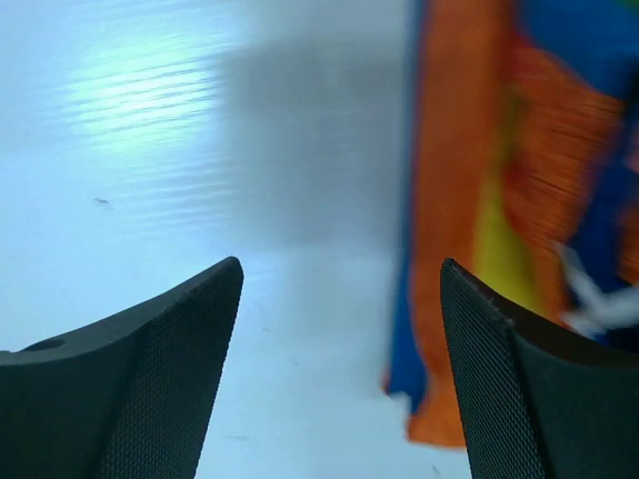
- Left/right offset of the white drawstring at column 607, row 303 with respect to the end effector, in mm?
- 113 mm to the right
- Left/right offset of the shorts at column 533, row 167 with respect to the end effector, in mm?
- 82 mm to the right
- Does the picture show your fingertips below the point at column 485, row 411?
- no
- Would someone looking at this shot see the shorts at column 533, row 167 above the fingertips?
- yes
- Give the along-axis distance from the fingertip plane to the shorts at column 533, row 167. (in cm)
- roughly 5.4 cm
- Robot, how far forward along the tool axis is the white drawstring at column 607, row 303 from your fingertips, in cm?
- roughly 0.7 cm
